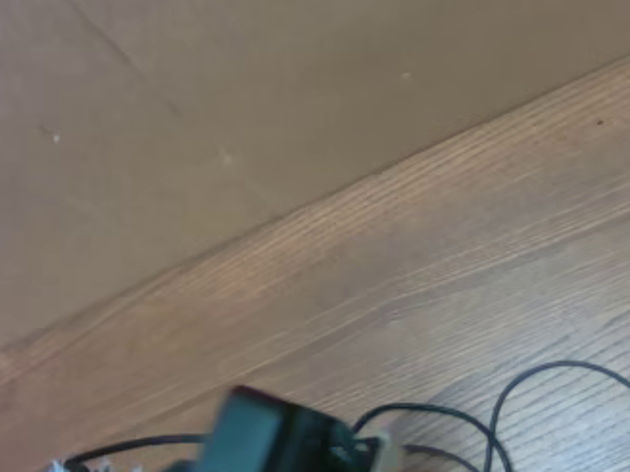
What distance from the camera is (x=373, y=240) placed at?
660mm

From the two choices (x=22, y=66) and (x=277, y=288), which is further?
(x=277, y=288)

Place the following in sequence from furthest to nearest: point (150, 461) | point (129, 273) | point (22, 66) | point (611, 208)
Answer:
point (129, 273)
point (150, 461)
point (611, 208)
point (22, 66)

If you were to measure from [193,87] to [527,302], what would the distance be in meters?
0.353

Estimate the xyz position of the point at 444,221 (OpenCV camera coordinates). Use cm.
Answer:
(13.5, -1.5, 63.4)

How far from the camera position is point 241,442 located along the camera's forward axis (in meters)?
0.316

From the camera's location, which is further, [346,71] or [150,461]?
[150,461]

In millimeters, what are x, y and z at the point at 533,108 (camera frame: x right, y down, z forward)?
(234, -137, 647)

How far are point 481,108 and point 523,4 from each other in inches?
4.83

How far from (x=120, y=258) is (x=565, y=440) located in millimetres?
505

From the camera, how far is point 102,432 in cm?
70.3

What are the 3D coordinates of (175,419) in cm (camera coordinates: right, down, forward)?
(-14.1, 19.1, 66.9)

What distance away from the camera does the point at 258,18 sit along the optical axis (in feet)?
1.706

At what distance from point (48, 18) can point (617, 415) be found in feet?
1.752

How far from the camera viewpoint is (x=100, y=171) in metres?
0.623

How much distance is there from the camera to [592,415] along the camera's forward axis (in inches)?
19.26

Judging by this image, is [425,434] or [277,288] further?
[277,288]

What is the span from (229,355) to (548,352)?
330 mm

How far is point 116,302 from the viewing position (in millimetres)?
778

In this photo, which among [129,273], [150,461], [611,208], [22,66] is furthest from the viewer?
[129,273]

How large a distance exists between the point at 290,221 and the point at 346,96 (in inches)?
6.81

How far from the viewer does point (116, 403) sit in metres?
0.711

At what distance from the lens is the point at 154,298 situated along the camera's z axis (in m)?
0.754
